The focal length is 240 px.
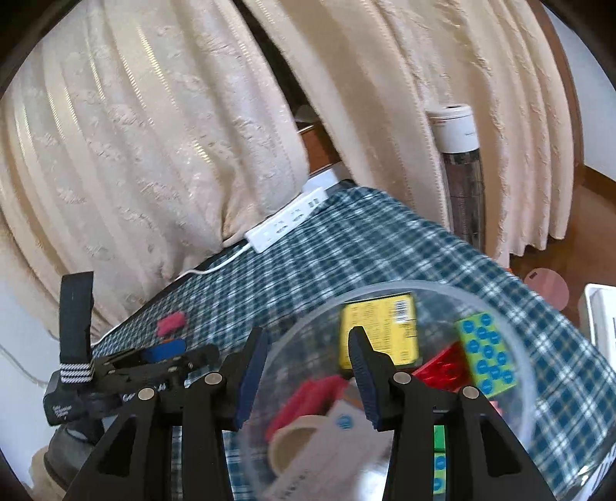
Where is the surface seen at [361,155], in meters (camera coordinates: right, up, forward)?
(0.119, 0.266, 0.496)

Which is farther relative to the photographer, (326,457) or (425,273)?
(425,273)

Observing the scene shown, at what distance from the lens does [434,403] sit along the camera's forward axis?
6.5cm

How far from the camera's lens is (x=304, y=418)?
0.498 feet

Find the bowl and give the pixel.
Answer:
[512,347]

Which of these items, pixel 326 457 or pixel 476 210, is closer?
pixel 326 457

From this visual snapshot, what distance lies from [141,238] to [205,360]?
47.3 centimetres

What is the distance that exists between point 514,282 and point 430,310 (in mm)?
96

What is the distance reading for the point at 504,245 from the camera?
694 mm

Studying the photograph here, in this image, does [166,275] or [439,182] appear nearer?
[439,182]

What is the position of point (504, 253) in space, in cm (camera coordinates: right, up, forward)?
(78.9, 7.2, 72.2)

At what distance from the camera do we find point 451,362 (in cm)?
13.7

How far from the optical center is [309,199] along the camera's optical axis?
1.543 feet

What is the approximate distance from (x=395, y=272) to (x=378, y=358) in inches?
7.38

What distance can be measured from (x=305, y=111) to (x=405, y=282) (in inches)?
18.84

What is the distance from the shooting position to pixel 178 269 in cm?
56.8

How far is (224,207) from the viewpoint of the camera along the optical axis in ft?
1.646

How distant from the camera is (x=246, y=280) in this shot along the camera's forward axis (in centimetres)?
40.8
